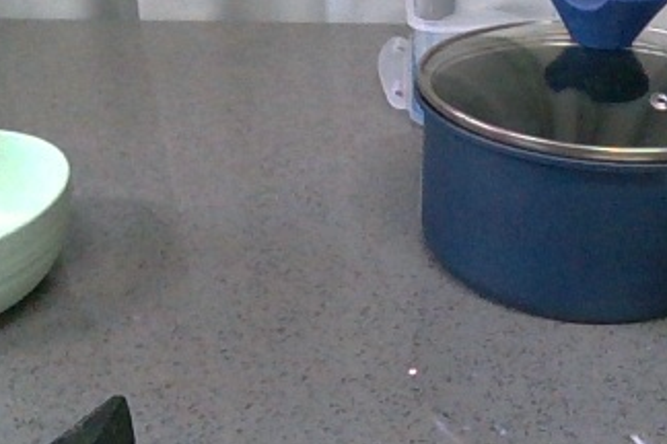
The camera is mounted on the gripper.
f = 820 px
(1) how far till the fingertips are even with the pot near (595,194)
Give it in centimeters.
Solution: 22.1
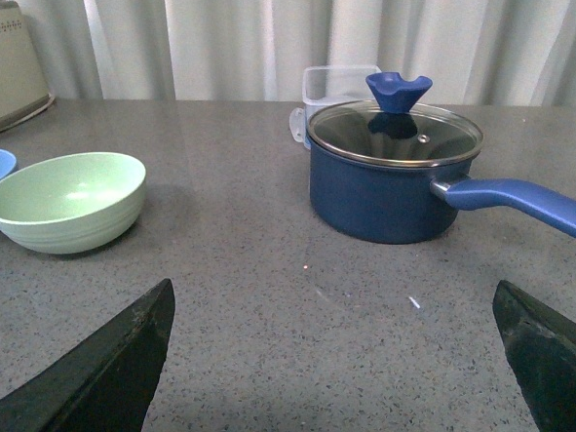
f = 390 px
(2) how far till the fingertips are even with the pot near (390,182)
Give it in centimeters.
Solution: 22.1
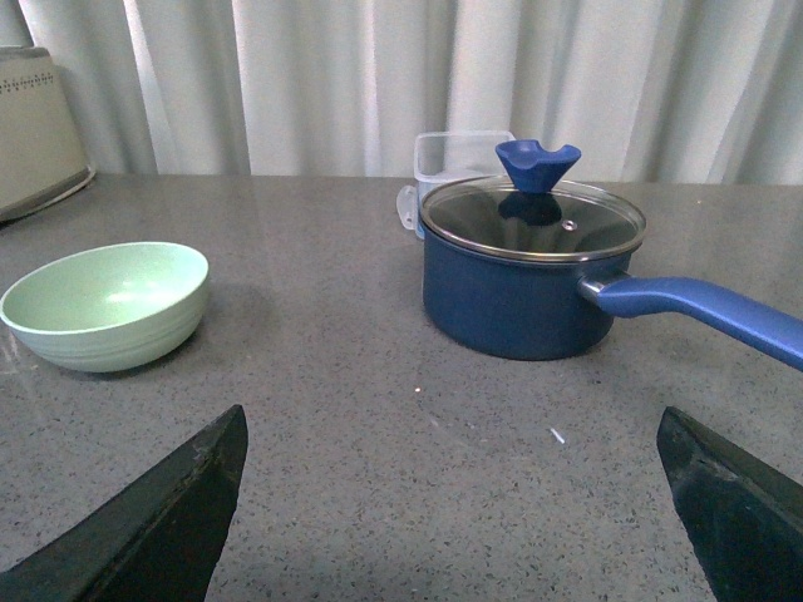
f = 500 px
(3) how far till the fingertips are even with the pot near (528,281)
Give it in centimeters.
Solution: 22.1
